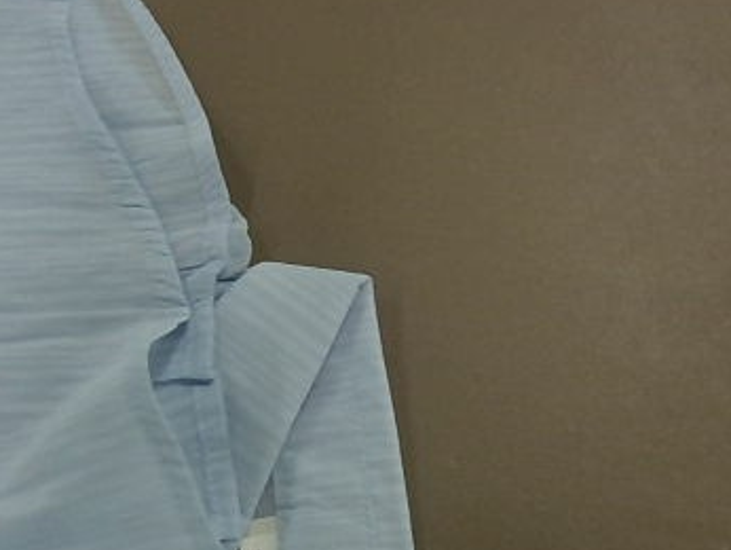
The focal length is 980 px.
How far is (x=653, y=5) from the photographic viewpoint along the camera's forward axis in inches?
14.93

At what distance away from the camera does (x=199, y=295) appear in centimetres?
33.4

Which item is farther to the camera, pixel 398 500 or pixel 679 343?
pixel 679 343

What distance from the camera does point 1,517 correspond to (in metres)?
0.300

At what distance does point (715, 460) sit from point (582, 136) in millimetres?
124

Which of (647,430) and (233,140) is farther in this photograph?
(233,140)

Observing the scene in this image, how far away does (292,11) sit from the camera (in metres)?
0.389

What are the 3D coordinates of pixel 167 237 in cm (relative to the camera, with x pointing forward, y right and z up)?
(34.5, -6.9, 1.3)

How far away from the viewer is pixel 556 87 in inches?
14.37

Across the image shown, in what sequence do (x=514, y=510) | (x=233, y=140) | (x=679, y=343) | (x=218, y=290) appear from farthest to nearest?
(x=233, y=140), (x=218, y=290), (x=679, y=343), (x=514, y=510)

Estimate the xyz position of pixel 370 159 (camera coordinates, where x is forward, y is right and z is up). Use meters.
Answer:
(0.356, 0.002, 0.041)

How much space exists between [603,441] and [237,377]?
11.9 cm

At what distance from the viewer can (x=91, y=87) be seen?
1.239 ft

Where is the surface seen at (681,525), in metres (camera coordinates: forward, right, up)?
(0.289, 0.095, -0.075)

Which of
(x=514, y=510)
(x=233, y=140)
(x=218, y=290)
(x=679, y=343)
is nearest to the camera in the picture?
(x=514, y=510)

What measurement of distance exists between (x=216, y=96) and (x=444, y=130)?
8.7 cm

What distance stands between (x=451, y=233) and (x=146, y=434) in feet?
0.403

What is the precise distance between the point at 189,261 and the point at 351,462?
93mm

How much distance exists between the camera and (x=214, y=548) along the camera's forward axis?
0.291 metres

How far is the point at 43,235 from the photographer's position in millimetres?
349

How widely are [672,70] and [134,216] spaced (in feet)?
0.664

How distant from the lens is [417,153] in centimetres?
35.6

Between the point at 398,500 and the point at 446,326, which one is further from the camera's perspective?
the point at 446,326
